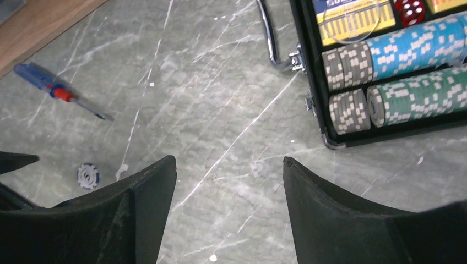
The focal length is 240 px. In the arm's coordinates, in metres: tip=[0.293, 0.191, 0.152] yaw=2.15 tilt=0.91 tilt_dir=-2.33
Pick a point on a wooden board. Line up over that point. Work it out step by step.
Wooden board: at (45, 16)
Going straight down, the gripper lands at: (268, 147)
Gap right in the picture ≈ -0.337 m
Gap up in the picture ≈ 0.198 m
Picture right, in the arm's axes = (cos(yaw), sin(yaw)) = (cos(2.15), sin(2.15)) = (-0.547, 0.837)
Picture up, in the arm's axes = (-sin(yaw), cos(yaw)) = (-0.837, -0.547)
Move = gap right × picture right + gap up × picture up = -0.337 × (-0.547, 0.837) + 0.198 × (-0.837, -0.547) = (0.019, -0.390) m
New position = tip + move = (0.293, 0.191) + (0.019, -0.390) = (0.312, -0.199) m
Length of the move = √(0.019² + (-0.390)²) = 0.390 m
Lined up already (within 0.02 m)? 0.390 ≥ 0.02, so no
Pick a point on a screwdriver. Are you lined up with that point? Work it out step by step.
Screwdriver: at (26, 71)
Going straight down, the gripper lands at: (268, 147)
Gap right in the picture ≈ -0.375 m
Gap up in the picture ≈ 0.117 m
Picture right, in the arm's axes = (cos(yaw), sin(yaw)) = (cos(2.15), sin(2.15)) = (-0.547, 0.837)
Picture up, in the arm's axes = (-sin(yaw), cos(yaw)) = (-0.837, -0.547)
Move = gap right × picture right + gap up × picture up = -0.375 × (-0.547, 0.837) + 0.117 × (-0.837, -0.547) = (0.107, -0.378) m
New position = tip + move = (0.293, 0.191) + (0.107, -0.378) = (0.400, -0.187) m
Length of the move = √(0.107² + (-0.378)²) = 0.393 m
Lined up (within 0.02 m)? 0.393 ≥ 0.02, so no
